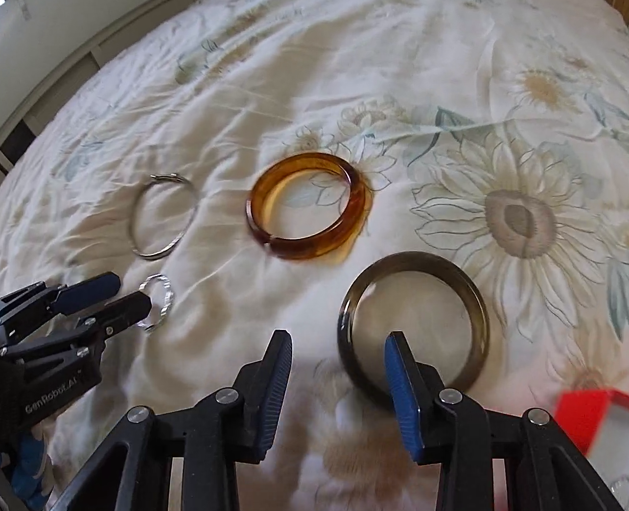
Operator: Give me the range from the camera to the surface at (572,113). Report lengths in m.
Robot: 0.183 m
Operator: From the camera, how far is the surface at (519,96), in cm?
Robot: 20.2 cm
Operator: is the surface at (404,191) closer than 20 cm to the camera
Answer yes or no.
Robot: yes
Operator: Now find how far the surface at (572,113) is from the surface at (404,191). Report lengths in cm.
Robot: 21.6 cm
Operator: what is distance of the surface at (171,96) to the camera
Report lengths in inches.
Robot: 12.0 in
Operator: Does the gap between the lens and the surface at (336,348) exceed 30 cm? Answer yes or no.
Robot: no
